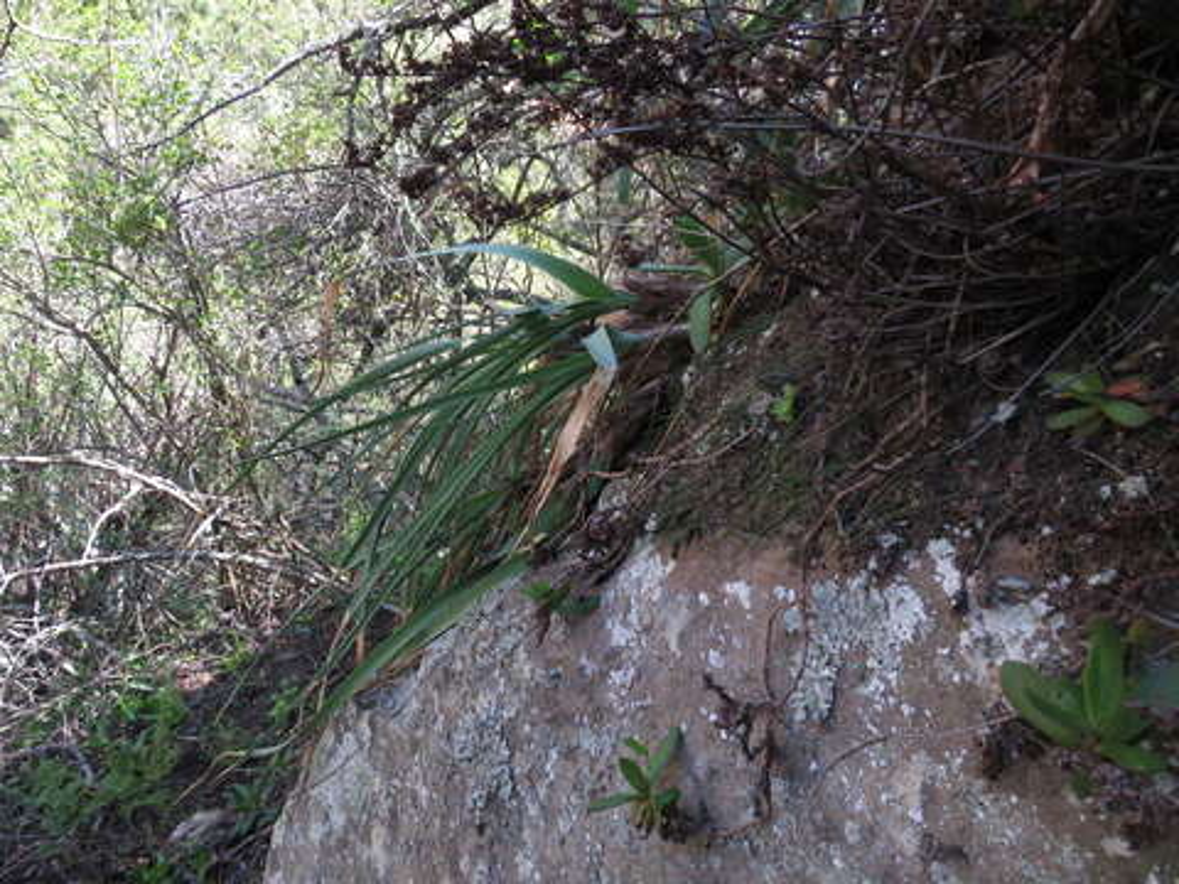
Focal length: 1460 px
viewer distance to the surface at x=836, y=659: 1.006 m.
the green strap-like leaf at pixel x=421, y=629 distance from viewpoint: 1.324 m.
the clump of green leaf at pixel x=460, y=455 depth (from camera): 1.388 m.
